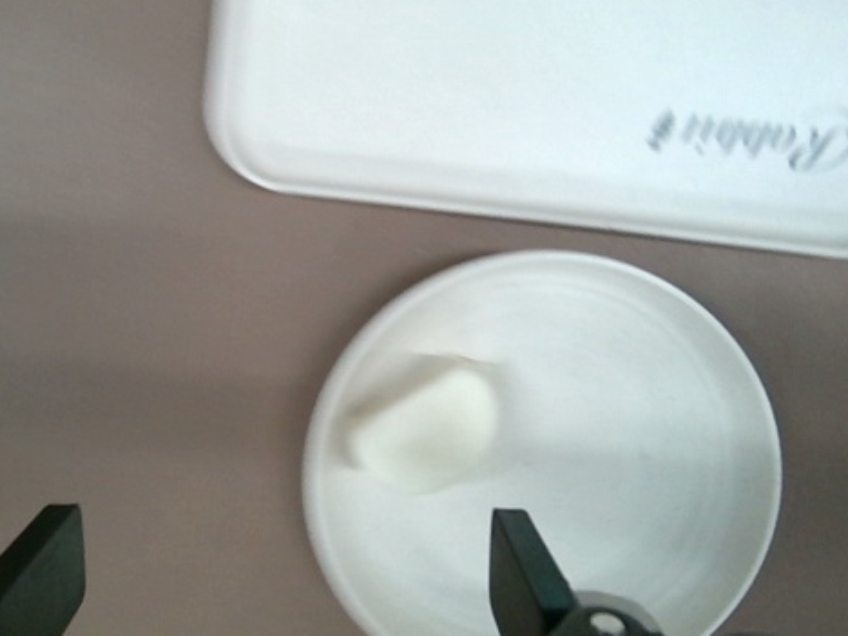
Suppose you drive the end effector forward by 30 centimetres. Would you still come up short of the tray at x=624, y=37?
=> No
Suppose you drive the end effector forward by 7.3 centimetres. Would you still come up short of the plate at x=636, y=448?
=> Yes
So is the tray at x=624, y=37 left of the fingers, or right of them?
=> Right
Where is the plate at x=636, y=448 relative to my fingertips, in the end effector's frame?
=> Right by 14.8 centimetres / down by 2.5 centimetres / forward by 14.9 centimetres
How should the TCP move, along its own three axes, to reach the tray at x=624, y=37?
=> Right by 13.5 centimetres / up by 15.5 centimetres / forward by 14.6 centimetres
